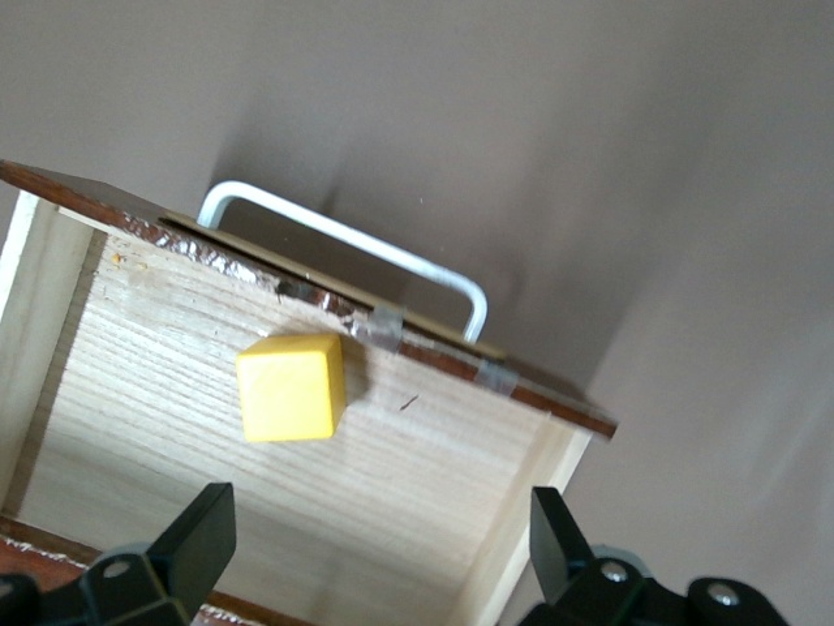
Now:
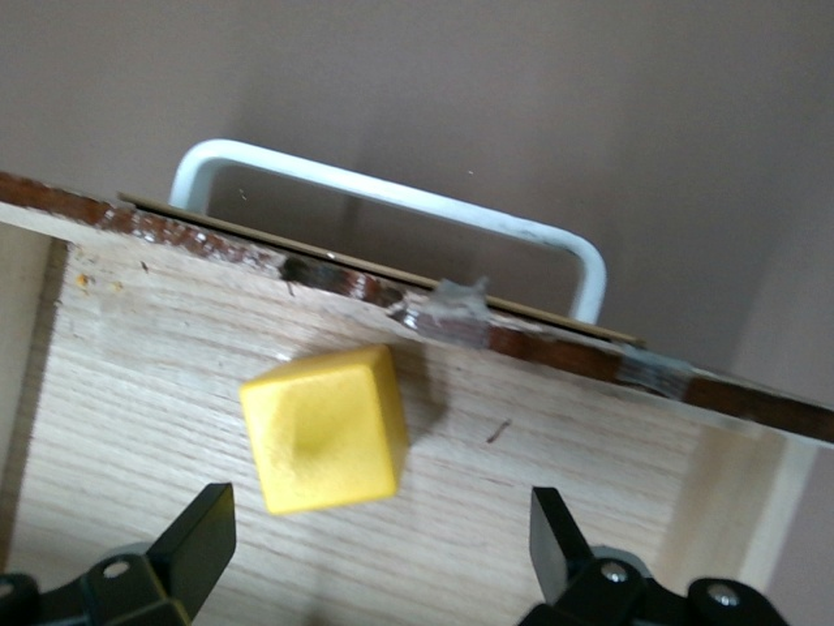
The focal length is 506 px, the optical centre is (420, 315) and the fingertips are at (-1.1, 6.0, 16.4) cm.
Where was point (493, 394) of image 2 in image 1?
[408, 377]
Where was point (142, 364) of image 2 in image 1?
[157, 325]
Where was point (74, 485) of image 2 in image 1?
[95, 407]
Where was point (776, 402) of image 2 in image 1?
[563, 407]
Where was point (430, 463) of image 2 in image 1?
[359, 419]
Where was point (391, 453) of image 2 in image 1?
[333, 410]
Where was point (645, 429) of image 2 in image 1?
[508, 412]
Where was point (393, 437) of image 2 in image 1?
[335, 400]
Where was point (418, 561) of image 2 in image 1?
[343, 485]
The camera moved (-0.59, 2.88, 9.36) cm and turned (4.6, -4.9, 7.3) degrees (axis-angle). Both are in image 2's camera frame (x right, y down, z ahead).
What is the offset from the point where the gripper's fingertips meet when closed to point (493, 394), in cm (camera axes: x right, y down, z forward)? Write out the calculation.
In image 1: (408, 377)
Lens distortion: small
With the camera's turn undone = (408, 377) rotated by (-4.6, 4.9, -7.3) degrees = (462, 417)
Disparity in x = 462 − 493 = -31 px
Pixels from centre = 462 − 420 = 42 px
Depth = (focal length × move right − pixels from centre × move ahead) / disparity = (506 × (-0.59) − 42 × 9.36) / (-31) = (-298.54 − 393.12) / (-31) = -691.66 / (-31) = 22.3 cm
Right of the camera = (x − centre x) × depth / focal length = (493 − 420) × 22.3 / 506 = 3.2 cm
Down from the camera = (y − centre y) × depth / focal length = (394 − 315) × 22.3 / 506 = 3.5 cm
Offset = (right, down, depth) − fingertips = (3.2, 3.5, 22.3) − (-1.1, 6.0, 16.4) = (4.3, -2.5, 5.9) cm
If I closed now, would that point be between the fingertips? no
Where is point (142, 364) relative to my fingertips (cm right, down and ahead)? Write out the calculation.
In image 1: (157, 325)
Lens distortion: small
With the camera's turn undone = (157, 325) rotated by (-4.6, 4.9, -7.3) degrees = (214, 394)
Disparity in x = 214 − 142 = 72 px
Pixels from centre = 214 − 420 = -206 px
Depth = (focal length × move right − pixels from centre × move ahead) / disparity = (506 × (-0.59) − (-206) × 9.36) / 72 = (-298.54 − (-1928.16)) / 72 = 1629.62 / 72 = 22.6 cm
Right of the camera = (x − centre x) × depth / focal length = (142 − 420) × 22.6 / 506 = -12.4 cm
Down from the camera = (y − centre y) × depth / focal length = (364 − 315) × 22.6 / 506 = 2.2 cm
Offset = (right, down, depth) − fingertips = (-12.4, 2.2, 22.6) − (-1.1, 6.0, 16.4) = (-11.3, -3.8, 6.2) cm
If I closed now, would that point be between the fingertips? no
